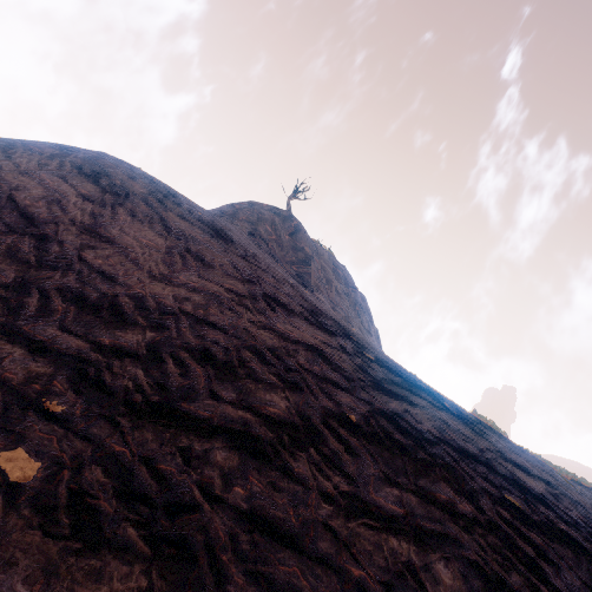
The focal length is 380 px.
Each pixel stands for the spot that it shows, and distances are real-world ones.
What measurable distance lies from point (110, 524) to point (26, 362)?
302 cm

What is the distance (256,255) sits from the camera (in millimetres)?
15781

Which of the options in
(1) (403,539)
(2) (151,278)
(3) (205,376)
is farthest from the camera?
(2) (151,278)

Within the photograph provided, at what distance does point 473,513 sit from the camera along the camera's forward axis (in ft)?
20.1

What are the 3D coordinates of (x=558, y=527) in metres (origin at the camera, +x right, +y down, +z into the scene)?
(4.39, 3.88, 6.82)

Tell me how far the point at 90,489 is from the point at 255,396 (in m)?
3.19

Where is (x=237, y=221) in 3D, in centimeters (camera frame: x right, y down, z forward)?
(-394, -502, 2473)

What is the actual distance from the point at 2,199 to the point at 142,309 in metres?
5.34

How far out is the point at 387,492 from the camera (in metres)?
5.73

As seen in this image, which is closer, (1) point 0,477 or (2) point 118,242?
(1) point 0,477

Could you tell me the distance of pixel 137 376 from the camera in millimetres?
6032

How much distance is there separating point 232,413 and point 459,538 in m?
3.59

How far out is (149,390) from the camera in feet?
19.1

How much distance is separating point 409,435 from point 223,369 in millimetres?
3805

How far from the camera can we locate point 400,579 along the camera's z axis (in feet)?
14.5

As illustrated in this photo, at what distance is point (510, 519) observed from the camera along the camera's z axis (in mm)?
6403

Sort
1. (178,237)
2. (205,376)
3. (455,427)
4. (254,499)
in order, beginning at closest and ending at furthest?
(254,499) < (205,376) < (455,427) < (178,237)

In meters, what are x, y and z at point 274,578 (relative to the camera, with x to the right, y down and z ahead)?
(-0.23, 2.74, 3.76)

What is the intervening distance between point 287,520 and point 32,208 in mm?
10160

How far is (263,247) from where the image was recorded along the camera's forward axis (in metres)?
23.6

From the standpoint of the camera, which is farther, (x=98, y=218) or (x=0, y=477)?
(x=98, y=218)

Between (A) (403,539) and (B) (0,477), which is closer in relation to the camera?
(B) (0,477)

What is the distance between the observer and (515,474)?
8.03m
